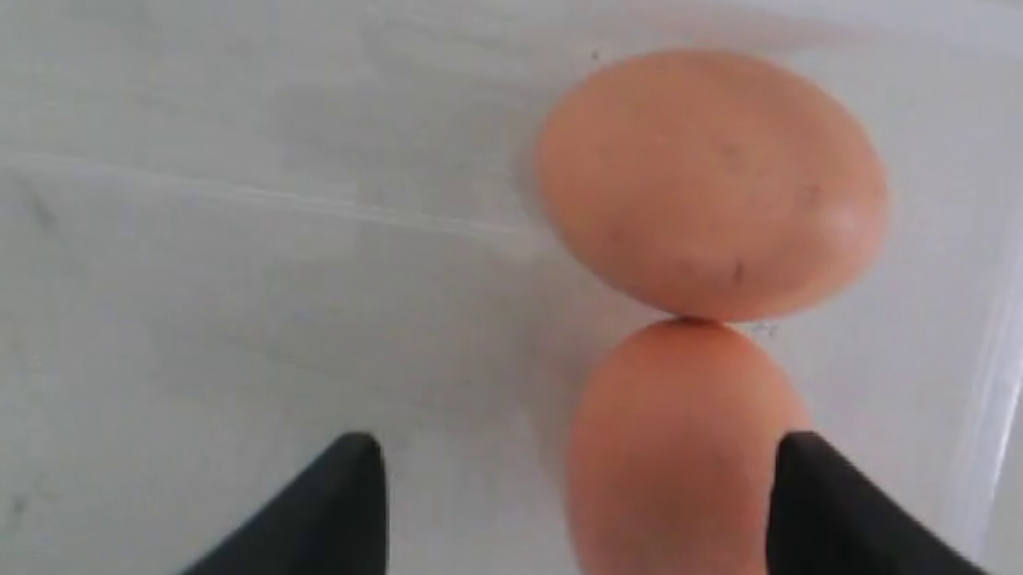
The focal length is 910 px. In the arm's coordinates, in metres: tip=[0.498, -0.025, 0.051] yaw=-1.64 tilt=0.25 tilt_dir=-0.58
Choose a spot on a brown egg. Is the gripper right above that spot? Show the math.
Brown egg: at (708, 182)
Where the gripper would land: (543, 382)
Gap right in the image: about 0.019 m
Gap up in the image: about 0.040 m
Image right, in the arm's axes = (cos(yaw), sin(yaw)) = (cos(-1.64), sin(-1.64)) = (-0.069, -0.998)
Image up, in the arm's axes = (-sin(yaw), cos(yaw)) = (0.998, -0.069)
Move = gap right * image right + gap up * image up = 0.019 * (-0.069, -0.998) + 0.040 * (0.998, -0.069) = (0.039, -0.022) m
New position = tip + move = (0.498, -0.025) + (0.039, -0.022) = (0.537, -0.047) m
Distance to move = sqrt(0.039^2 + (-0.022)^2) = 0.045 m
Lined up (within 0.02 m)? 0.045 >= 0.02, so no
